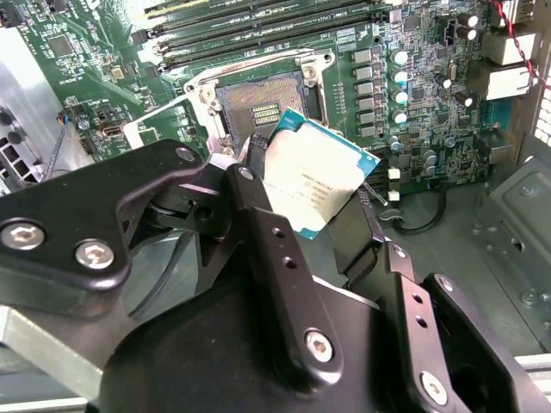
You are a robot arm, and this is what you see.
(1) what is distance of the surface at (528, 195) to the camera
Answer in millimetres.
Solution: 195 millimetres
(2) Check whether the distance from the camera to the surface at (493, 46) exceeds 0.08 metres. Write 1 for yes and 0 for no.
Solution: 1
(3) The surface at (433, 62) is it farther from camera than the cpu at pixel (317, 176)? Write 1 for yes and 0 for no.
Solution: 1
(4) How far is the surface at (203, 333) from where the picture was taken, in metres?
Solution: 0.061 metres
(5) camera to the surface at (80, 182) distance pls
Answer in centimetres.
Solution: 7.4 centimetres
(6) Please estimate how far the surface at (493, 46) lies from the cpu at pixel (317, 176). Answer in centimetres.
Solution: 14.8 centimetres
